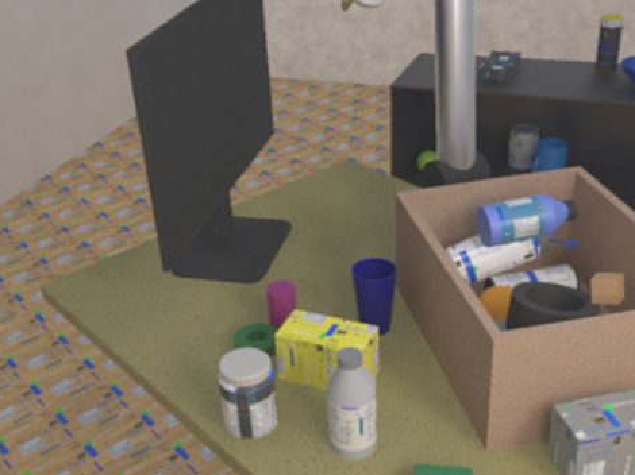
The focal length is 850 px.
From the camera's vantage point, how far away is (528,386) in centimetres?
101.3

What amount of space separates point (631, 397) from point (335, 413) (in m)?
0.347

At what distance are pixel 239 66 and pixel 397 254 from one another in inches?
17.15

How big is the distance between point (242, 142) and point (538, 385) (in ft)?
2.397

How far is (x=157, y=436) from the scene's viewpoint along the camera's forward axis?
7.600 ft

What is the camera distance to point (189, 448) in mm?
2268

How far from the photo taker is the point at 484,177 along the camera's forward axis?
1429 mm

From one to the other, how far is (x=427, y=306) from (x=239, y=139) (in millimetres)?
492

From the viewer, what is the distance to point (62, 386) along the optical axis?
253.1cm

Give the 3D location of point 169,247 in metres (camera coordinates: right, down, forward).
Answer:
(-0.219, 0.015, 1.243)

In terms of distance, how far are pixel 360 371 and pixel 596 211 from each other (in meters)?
0.510

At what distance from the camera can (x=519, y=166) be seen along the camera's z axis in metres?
2.349

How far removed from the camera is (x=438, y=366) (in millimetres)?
1204

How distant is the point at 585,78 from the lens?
2.130 m

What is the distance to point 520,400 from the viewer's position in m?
1.021

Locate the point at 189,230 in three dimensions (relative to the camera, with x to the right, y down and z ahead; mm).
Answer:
(-199, -12, 1314)

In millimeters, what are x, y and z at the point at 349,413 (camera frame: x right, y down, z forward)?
(38, 212, 1011)

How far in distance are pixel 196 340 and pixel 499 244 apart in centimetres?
47.4
